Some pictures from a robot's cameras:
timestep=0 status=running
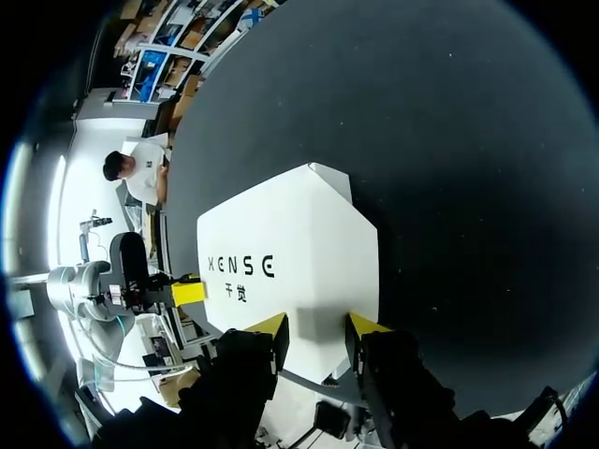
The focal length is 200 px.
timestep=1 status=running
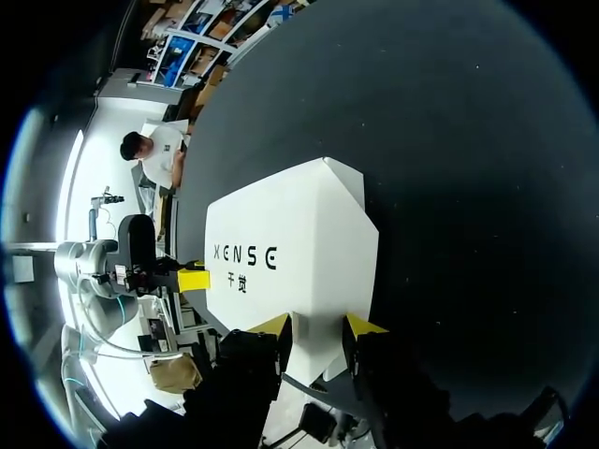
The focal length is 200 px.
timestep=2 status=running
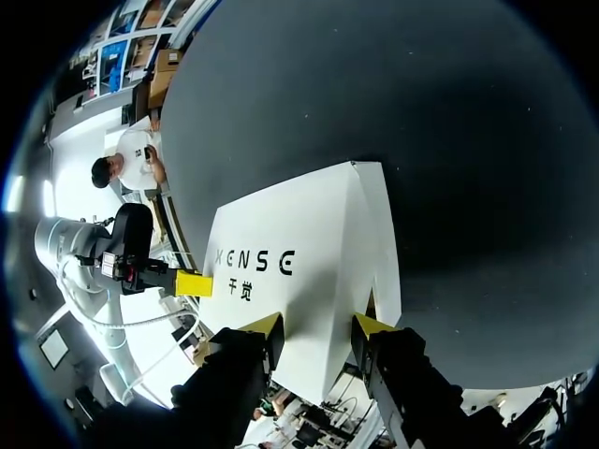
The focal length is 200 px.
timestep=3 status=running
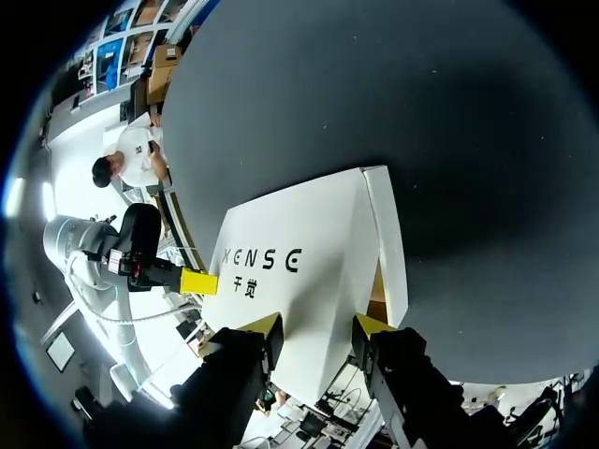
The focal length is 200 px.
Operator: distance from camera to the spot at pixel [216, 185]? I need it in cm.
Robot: The camera is 32.1cm from the spot at pixel [216, 185].
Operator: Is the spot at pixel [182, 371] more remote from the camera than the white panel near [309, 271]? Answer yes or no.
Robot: Yes.
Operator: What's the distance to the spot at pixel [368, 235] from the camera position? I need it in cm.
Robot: That's 12.7cm.
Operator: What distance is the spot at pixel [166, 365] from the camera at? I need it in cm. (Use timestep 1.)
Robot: That's 157.1cm.
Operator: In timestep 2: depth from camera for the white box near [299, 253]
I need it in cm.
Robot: Its depth is about 12.5cm.
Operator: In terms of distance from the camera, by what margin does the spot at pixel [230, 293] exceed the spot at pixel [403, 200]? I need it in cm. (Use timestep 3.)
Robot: Estimated 6.5cm.
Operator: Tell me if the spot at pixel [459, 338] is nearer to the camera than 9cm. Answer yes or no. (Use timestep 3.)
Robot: No.
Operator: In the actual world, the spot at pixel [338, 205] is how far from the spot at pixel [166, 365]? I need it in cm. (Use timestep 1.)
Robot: I'd say 288.5cm.
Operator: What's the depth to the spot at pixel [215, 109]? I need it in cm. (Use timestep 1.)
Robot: That's 41.2cm.
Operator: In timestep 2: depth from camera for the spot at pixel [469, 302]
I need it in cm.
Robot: Looks like 12.0cm.
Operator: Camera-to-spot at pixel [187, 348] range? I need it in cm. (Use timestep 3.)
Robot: I'd estimate 246.7cm.
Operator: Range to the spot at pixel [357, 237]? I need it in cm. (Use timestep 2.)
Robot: About 11.1cm from the camera.
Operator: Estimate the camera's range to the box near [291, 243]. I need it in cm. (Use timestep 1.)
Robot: I'd say 11.2cm.
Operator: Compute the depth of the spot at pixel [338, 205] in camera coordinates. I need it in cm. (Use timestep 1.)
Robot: The depth is 10.6cm.
